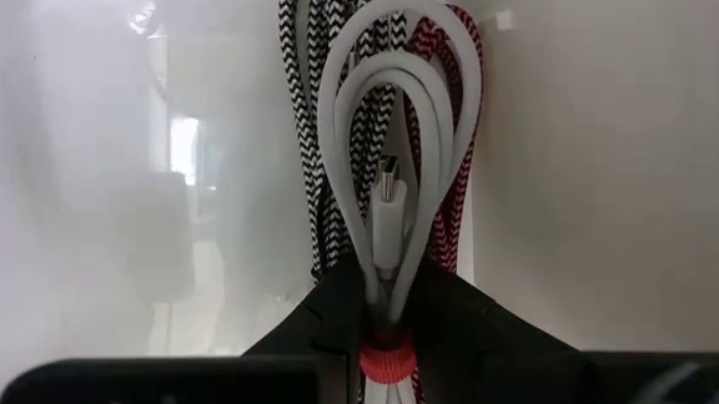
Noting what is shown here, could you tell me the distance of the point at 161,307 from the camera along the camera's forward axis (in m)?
0.12

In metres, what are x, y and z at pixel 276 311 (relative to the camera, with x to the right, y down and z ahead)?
(-0.027, 0.036, 0.132)

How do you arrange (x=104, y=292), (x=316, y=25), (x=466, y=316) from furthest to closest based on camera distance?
1. (x=104, y=292)
2. (x=316, y=25)
3. (x=466, y=316)

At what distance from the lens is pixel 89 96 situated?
10.9cm

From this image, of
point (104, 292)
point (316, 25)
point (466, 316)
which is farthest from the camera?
point (104, 292)

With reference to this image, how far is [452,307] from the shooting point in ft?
0.24

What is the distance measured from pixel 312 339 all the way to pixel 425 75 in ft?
0.18

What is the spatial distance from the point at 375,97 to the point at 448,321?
51 mm

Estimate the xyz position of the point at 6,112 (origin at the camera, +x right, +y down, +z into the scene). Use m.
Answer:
(-0.094, -0.024, 0.105)

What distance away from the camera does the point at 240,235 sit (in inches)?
4.93

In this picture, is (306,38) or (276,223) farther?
(276,223)

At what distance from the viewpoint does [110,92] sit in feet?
0.36

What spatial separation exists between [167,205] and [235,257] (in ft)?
0.08

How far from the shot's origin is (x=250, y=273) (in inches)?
5.05

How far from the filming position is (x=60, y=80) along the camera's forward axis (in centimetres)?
10.6

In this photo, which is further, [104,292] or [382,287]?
[104,292]

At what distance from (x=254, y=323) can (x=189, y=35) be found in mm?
89

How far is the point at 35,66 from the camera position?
105mm

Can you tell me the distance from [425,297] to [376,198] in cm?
2.3

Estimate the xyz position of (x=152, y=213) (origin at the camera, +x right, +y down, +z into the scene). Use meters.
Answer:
(-0.061, 0.004, 0.118)

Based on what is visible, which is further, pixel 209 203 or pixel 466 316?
pixel 209 203

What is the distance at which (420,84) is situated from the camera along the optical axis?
8.5cm
